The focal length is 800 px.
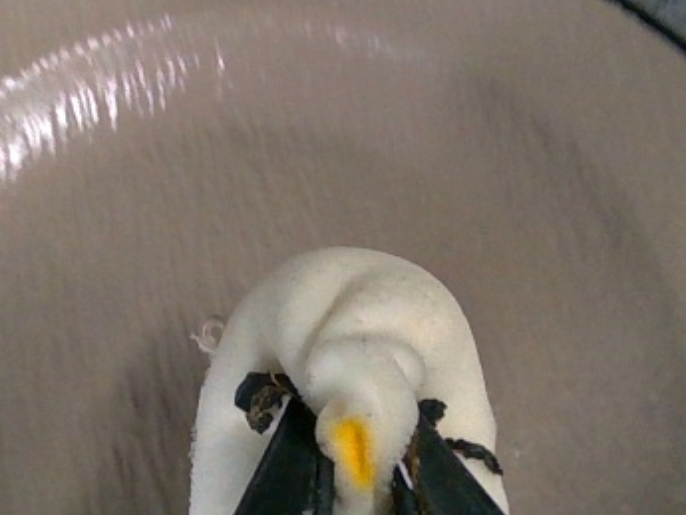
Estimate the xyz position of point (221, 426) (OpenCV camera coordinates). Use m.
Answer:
(-0.016, 0.023, 0.105)

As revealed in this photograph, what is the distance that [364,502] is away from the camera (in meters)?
0.079

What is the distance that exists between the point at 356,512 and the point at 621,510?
7.1cm

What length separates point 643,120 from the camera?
16.0 cm

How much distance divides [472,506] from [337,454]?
14 mm

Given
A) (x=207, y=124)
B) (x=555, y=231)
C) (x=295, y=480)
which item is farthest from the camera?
(x=207, y=124)

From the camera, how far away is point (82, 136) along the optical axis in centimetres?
17.5

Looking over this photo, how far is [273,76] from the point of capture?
183mm

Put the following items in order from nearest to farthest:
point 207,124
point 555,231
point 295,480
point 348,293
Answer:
point 295,480, point 348,293, point 555,231, point 207,124

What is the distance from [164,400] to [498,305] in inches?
2.65

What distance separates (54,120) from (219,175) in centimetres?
4.0

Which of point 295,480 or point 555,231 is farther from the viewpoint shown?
point 555,231

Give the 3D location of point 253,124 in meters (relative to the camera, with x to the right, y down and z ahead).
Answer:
(-0.021, -0.031, 0.181)

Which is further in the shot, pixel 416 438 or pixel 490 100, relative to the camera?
pixel 490 100

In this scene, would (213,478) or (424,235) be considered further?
(424,235)

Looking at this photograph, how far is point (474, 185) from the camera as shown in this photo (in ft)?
0.558

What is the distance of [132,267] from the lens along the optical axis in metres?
0.164

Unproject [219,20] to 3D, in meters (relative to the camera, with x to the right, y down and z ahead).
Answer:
(-0.029, -0.055, 0.183)

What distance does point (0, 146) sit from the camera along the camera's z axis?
6.67 inches

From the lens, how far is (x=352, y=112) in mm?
181

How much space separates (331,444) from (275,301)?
0.026m

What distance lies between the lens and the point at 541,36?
171 mm

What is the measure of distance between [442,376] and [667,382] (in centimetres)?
5.9
